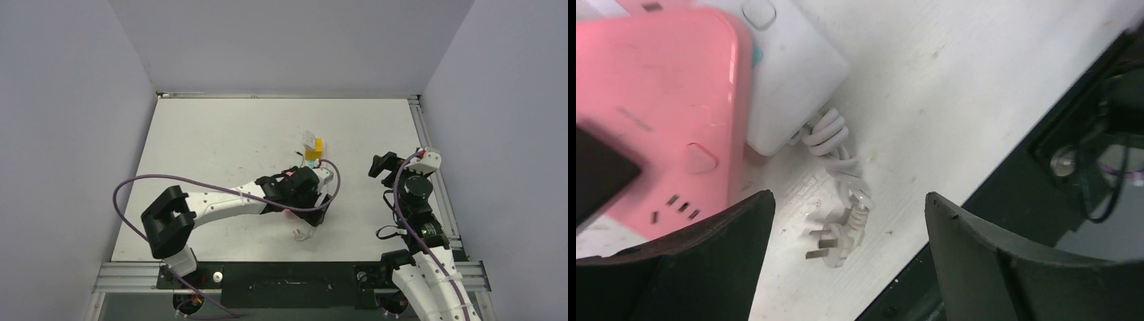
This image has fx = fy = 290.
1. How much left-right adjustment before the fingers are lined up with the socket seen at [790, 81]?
36 millimeters left.
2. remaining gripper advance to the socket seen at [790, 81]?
That'd be 65 millimeters.
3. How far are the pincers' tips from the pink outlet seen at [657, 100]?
The fingertips are 100 millimeters from the pink outlet seen at [657, 100].
